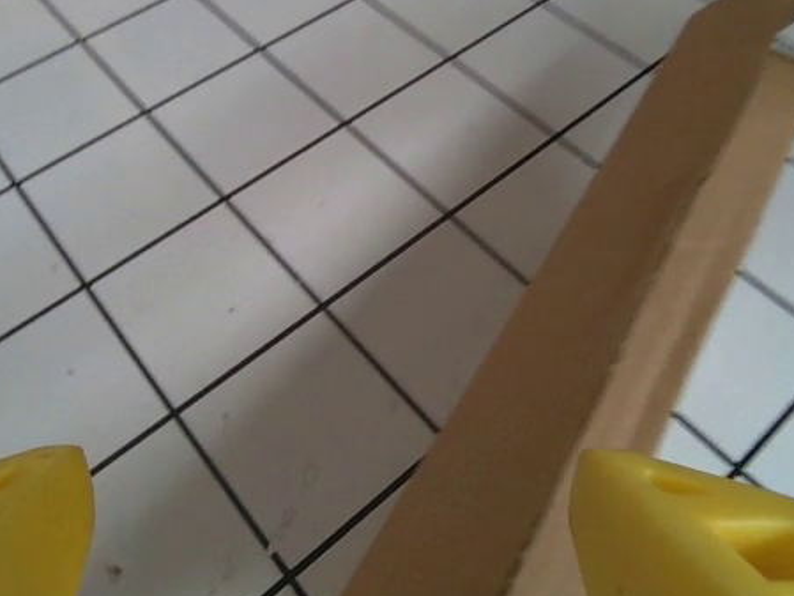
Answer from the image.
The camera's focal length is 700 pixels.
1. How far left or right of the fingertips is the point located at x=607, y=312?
8.9 centimeters to the right
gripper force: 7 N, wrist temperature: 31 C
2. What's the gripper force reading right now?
The gripper force is 7 N.
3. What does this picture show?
A wrist camera view of a white tiled surface with dark grout lines, a long piece of brown cardboard across it, and yellow gripper fingers at the bottom corners.
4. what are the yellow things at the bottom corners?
the gripper's fingers
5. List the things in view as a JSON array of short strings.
["white tiled surface", "brown cardboard strip", "yellow gripper fingers"]
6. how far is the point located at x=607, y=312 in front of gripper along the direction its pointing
11.7 centimeters
